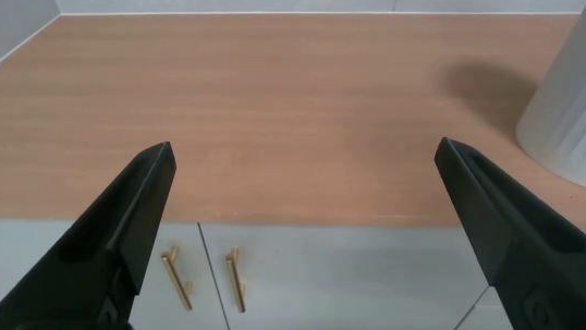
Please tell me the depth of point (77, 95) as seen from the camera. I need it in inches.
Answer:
about 22.1 inches
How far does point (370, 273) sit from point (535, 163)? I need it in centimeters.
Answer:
about 25.5 centimeters
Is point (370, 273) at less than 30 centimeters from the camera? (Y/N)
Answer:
N
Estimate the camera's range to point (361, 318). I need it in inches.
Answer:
about 24.7 inches
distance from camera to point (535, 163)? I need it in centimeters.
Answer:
about 45.5 centimeters
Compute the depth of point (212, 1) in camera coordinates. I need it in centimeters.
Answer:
about 81.1 centimeters
